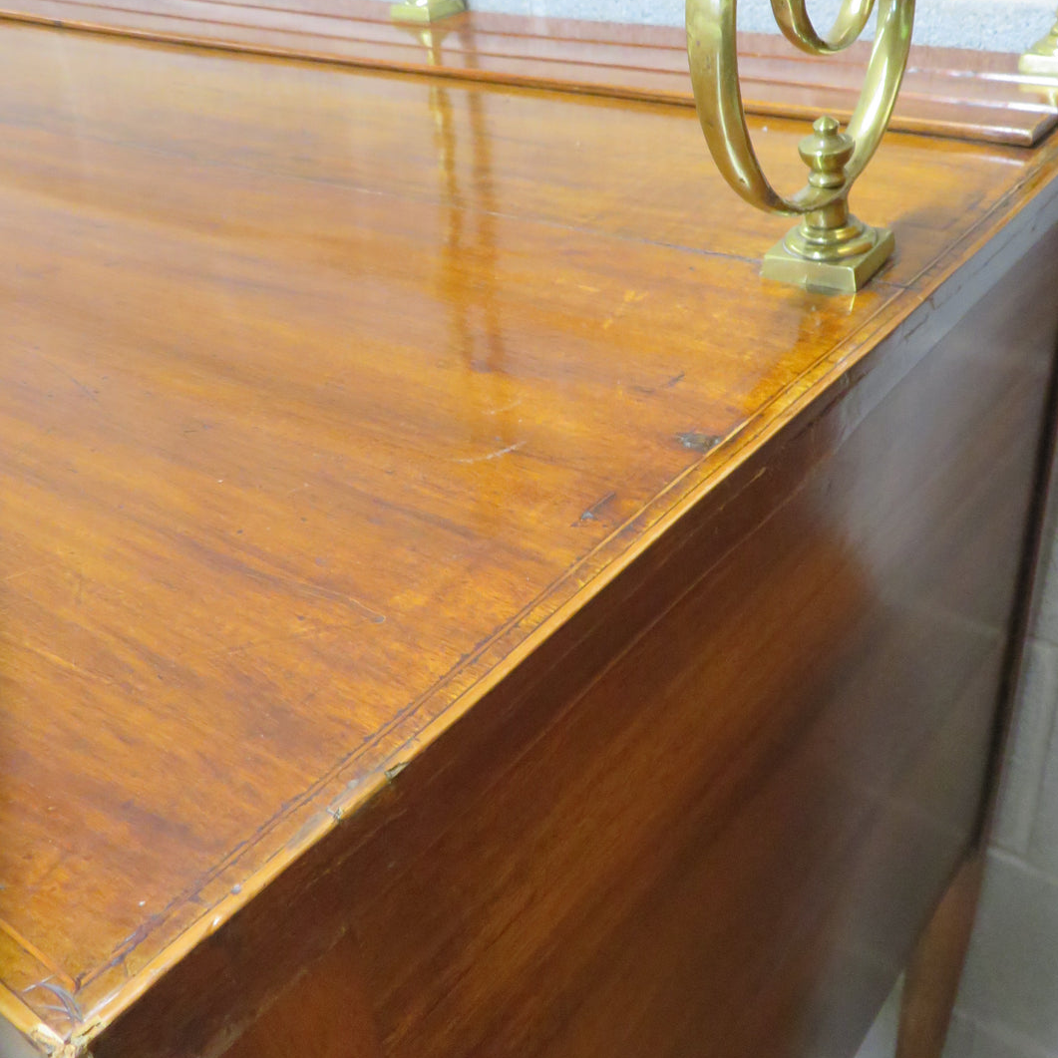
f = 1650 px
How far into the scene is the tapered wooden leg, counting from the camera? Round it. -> Approximately 46 inches.
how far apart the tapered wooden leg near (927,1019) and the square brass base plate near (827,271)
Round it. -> Approximately 28 inches.
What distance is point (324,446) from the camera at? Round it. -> Approximately 23 inches.
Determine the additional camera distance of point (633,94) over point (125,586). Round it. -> Approximately 14 inches.
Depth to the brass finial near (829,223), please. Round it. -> Approximately 26 inches.
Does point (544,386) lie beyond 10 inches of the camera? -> Yes.
